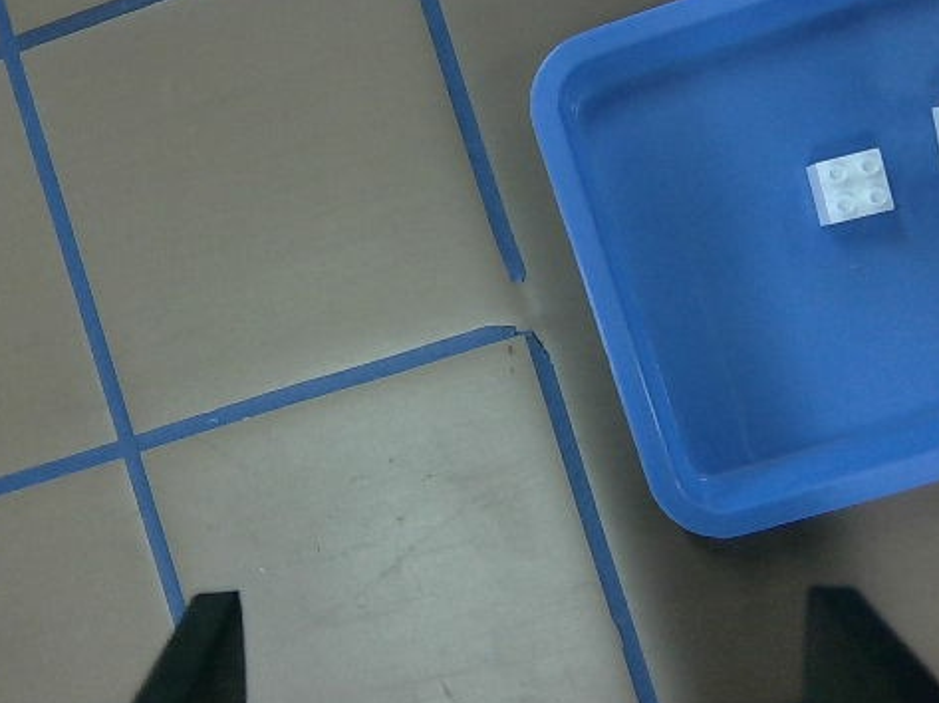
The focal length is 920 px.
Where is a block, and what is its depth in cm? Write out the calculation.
Pixel: (846, 185)
Opposite edges: (814, 196), (885, 178)
Apparent span = sqrt((885 - 814)^2 + (196 - 178)^2) = 73 px
Physical span: about 3.6 cm
Depth = focal length * physical span / apparent span = 920 * 3.6 / 73 = 45.4 cm
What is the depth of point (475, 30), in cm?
50.6
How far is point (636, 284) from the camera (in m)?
0.50
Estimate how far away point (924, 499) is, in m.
0.48
